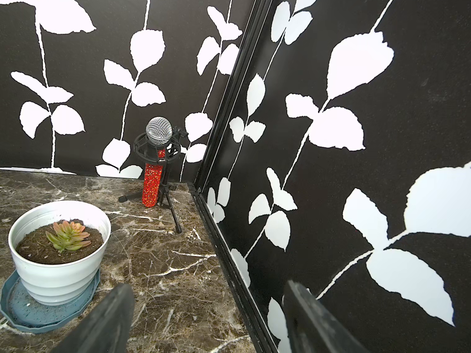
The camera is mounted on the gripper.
Q: how far r the fingers from the black tripod stand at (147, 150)
Answer in centimetres. Answer in JSON.
A: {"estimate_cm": 36.6}
Q: The white ribbed pot at (54, 283) is how far from the camera? Answer in centimetres. Answer in JSON.
A: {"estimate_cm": 29.0}
Q: Tell me the along-axis distance from the gripper's tips to the microphone at (159, 131). Answer in centimetres. Answer in JSON.
A: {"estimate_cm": 33.5}
Q: Tell me the sideways distance I'd have to cover to line up with the white ribbed pot at (54, 283). Answer in centimetres. Answer in JSON. Positive means right.
A: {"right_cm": -21.3}
Q: My fingers vs the microphone at (159, 131): how far apart, left to right? Answer in centimetres. Answer in JSON. Count right as positive.
A: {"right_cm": -9.3}
Q: State whether the red sequinned handle appears left or right of the gripper. Answer in JSON.
A: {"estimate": "left"}
Q: Is the red sequinned handle beyond where the jaws end up after a 90 centimetres advance along their pointing direction? Answer in JSON.
A: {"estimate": false}
